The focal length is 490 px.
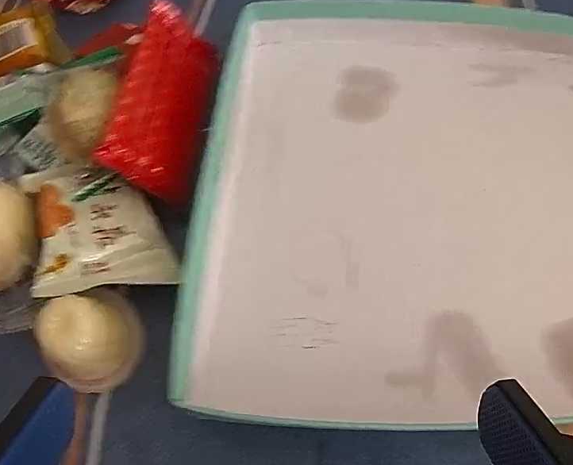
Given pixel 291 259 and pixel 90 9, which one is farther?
pixel 90 9

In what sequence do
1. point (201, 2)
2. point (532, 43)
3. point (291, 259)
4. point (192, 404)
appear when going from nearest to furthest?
point (192, 404)
point (291, 259)
point (532, 43)
point (201, 2)

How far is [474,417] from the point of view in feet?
0.569

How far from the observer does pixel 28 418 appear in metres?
0.081

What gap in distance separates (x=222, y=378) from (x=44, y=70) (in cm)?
23.0

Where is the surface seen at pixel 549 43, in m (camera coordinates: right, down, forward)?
(0.171, -0.122, 0.266)

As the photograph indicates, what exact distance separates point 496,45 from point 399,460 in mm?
248

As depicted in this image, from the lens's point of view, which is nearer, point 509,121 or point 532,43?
point 509,121

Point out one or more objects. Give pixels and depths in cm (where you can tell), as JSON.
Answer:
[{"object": "red mesh packet", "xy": [156, 97]}, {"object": "round white bun", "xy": [90, 335], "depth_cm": 17.3}]

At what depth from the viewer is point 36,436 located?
82mm

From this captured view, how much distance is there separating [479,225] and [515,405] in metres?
0.138

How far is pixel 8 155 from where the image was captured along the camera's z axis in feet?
0.759

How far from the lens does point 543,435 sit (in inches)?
3.10

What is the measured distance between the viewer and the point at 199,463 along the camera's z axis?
0.570ft

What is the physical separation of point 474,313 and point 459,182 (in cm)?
6.8

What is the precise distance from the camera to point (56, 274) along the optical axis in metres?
0.190

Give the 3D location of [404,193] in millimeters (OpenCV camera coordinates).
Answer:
(56, -19, 228)

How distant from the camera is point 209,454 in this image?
0.175m
